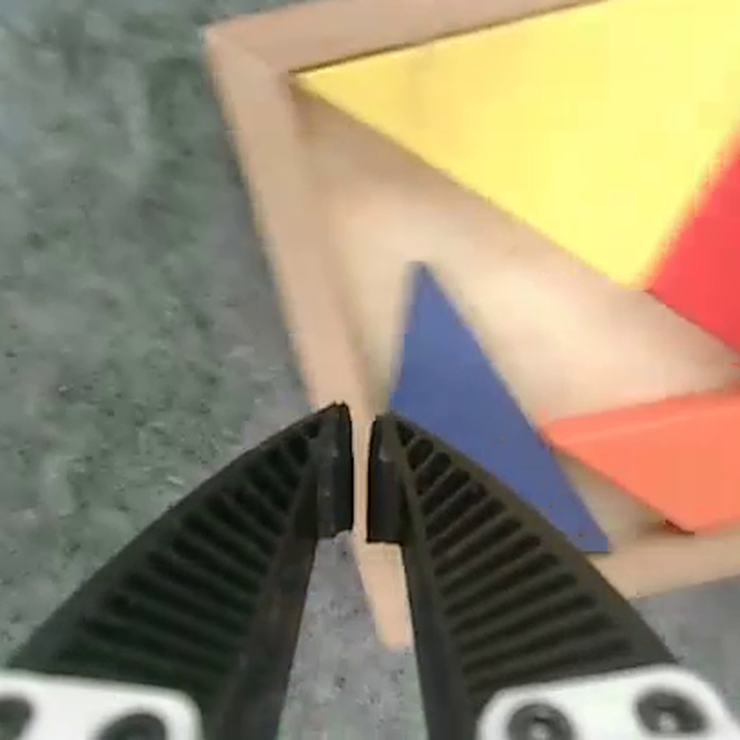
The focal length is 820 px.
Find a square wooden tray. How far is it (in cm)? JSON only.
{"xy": [350, 209], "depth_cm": 14.3}
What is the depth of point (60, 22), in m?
0.138
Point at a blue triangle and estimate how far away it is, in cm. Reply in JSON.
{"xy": [450, 390], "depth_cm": 15.5}
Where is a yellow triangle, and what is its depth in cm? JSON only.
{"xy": [592, 115], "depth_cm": 13.8}
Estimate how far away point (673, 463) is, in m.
0.155
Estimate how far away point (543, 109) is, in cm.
13.8
